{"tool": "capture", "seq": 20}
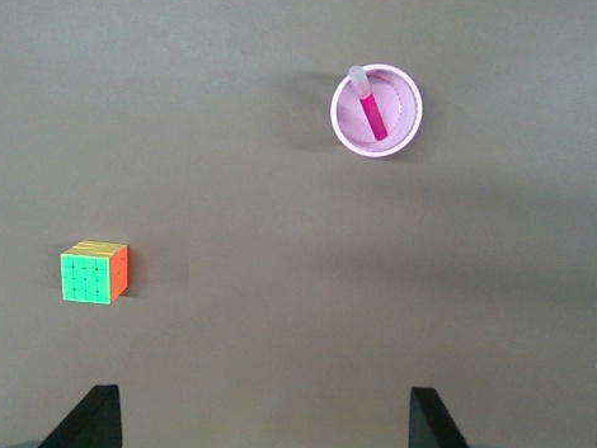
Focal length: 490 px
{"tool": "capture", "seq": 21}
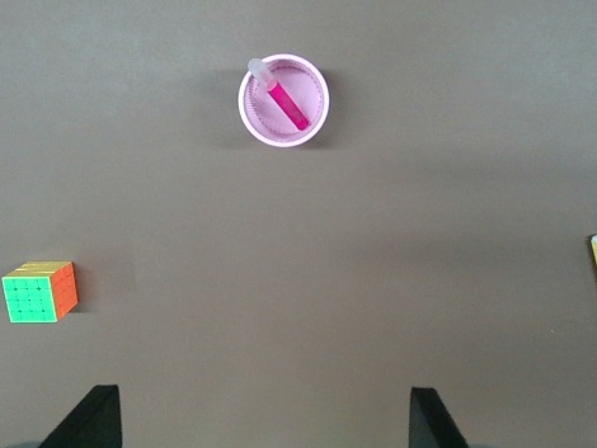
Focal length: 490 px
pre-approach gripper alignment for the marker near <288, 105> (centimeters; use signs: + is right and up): [+0.3, +16.4]
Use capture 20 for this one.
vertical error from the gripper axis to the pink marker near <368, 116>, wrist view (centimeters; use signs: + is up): +15.3
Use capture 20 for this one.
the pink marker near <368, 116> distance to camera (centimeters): 52.3
